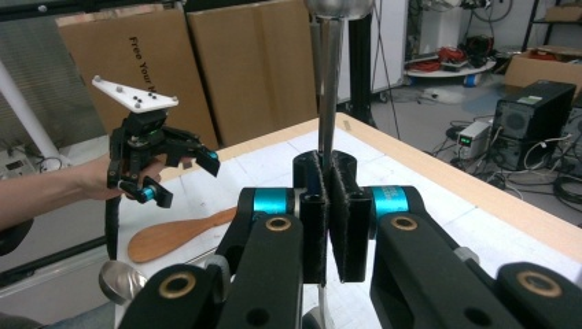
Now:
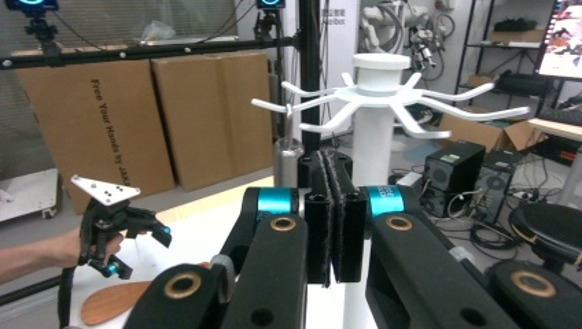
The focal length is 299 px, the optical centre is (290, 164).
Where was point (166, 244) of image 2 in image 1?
[214, 172]
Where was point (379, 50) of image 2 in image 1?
out of view
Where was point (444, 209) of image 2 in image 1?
[519, 160]
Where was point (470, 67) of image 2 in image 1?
[547, 1]
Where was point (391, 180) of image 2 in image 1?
[451, 133]
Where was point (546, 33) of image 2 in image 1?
out of view
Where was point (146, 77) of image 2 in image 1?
[182, 31]
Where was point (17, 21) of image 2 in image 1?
out of view
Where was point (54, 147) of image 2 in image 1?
[101, 109]
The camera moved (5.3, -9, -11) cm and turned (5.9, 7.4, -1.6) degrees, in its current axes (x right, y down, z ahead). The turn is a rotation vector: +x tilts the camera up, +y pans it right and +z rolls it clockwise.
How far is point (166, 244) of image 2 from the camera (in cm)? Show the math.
Same point in image 1: (214, 172)
Lens distortion: small
Without the rotation = (214, 172) rotated by (-5.9, -7.4, 1.6) degrees = (170, 201)
Disparity in y = 201 - 244 = -43 px
Pixels from centre = 201 - 164 = 37 px
Depth = (focal length * move down - pixels from centre * move ahead) / disparity = (299 * (-9) - 37 * (-11)) / (-43) = (-2691 - (-407)) / (-43) = -2284 / (-43) = 53.1 cm
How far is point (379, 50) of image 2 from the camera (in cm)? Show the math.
Same point in image 1: out of view, so can't triangulate
Estimated depth ≈ 287.6 cm
